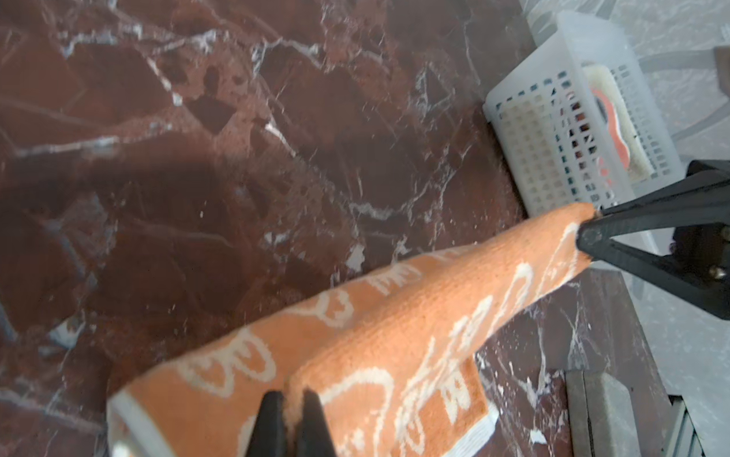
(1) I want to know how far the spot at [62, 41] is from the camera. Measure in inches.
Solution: 6.2
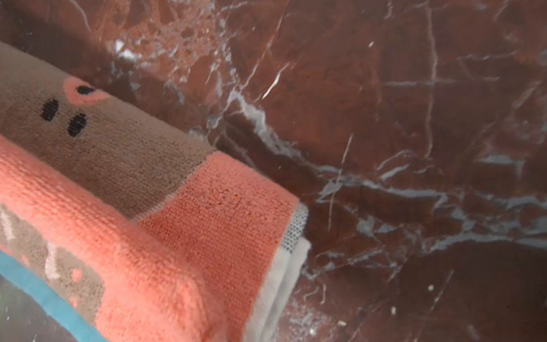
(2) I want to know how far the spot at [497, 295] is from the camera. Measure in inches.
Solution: 6.0
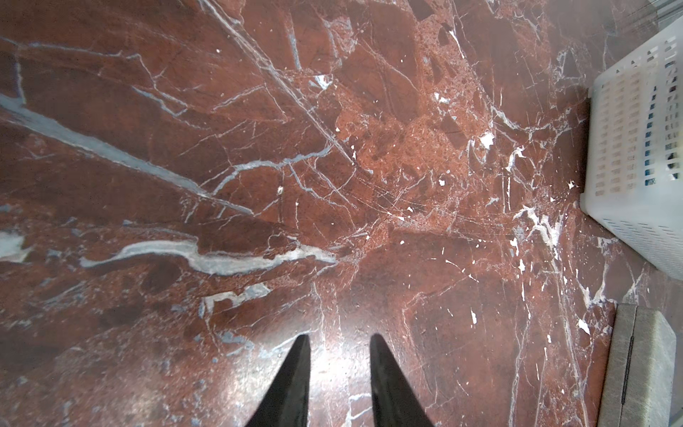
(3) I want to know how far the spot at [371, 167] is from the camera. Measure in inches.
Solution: 7.0
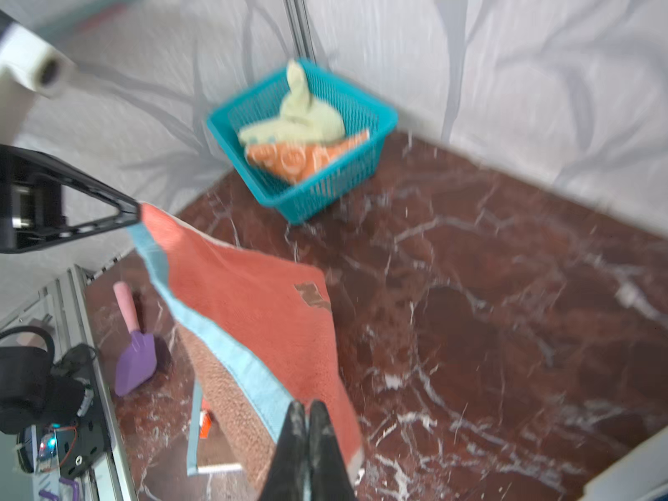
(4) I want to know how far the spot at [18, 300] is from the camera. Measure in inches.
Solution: 21.5
